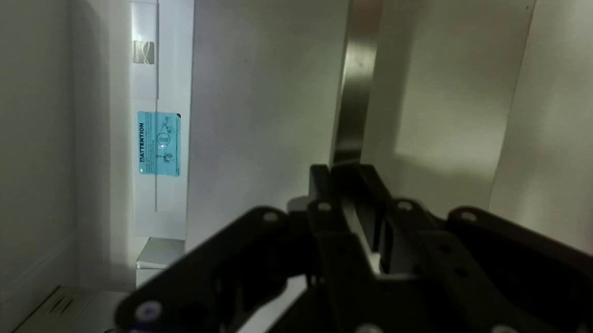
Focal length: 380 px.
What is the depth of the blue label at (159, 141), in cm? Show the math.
Real size ≈ 9.1 cm
Edge pixels: (159, 112), (159, 174)
Size in the image = 174 - 112 = 62 px
Depth = focal length · real size / size in the image = 380 · 9.1 / 62 = 55.8 cm
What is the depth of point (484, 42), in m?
0.182
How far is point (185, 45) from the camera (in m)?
0.514
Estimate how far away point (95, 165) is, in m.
1.049
